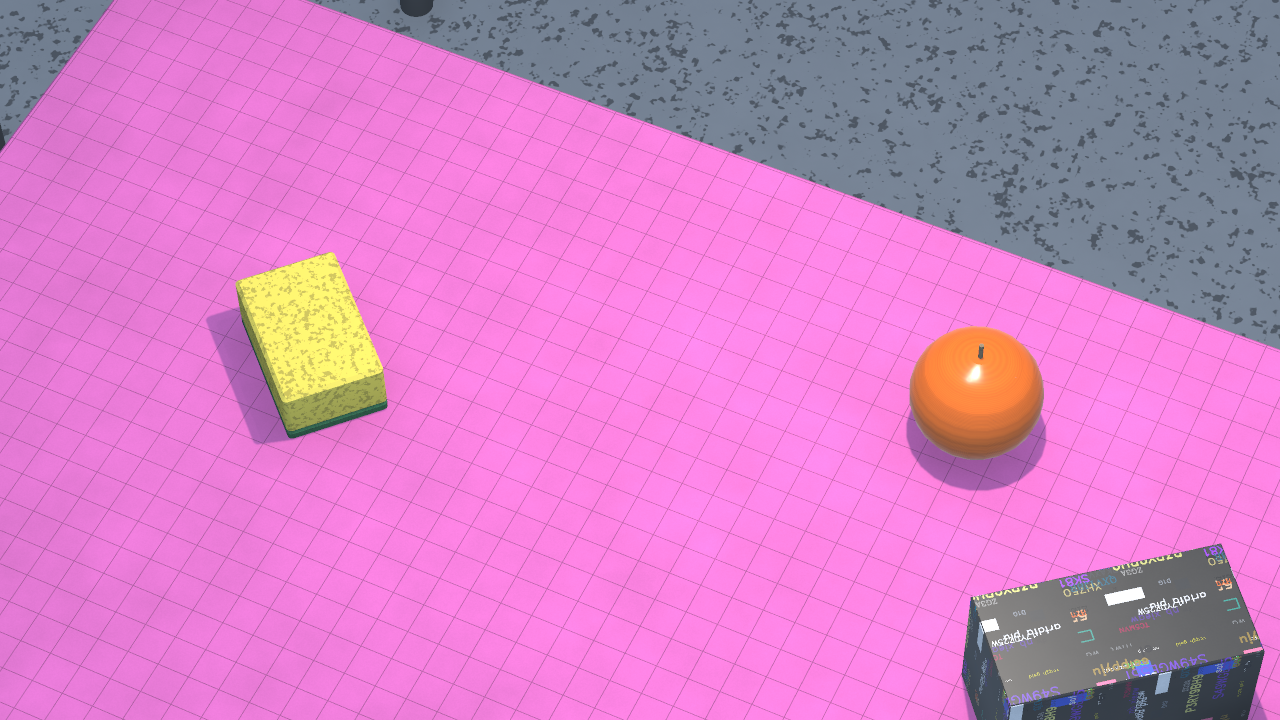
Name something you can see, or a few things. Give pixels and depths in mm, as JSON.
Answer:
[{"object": "box", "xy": [1117, 644], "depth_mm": 1690}]

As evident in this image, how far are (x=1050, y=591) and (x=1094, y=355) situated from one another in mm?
215

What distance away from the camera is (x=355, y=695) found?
1.767 m

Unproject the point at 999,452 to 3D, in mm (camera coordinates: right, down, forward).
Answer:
(187, 48, 1818)

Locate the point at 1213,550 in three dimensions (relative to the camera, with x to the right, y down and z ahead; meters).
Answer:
(0.282, 0.094, 1.721)

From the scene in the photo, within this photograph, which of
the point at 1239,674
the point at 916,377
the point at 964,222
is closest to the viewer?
the point at 1239,674

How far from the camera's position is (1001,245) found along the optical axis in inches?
110.60

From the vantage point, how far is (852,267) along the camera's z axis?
1.921 metres

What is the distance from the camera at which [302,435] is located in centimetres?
185.9

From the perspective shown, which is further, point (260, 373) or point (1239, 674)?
point (260, 373)

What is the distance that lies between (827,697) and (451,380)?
279mm

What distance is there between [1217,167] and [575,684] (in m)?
1.238

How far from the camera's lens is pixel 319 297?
1868mm

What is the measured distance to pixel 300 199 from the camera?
1954 mm

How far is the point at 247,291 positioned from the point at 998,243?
3.493ft

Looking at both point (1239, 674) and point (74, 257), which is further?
point (74, 257)

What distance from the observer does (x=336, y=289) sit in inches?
73.68

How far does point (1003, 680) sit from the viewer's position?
1679mm
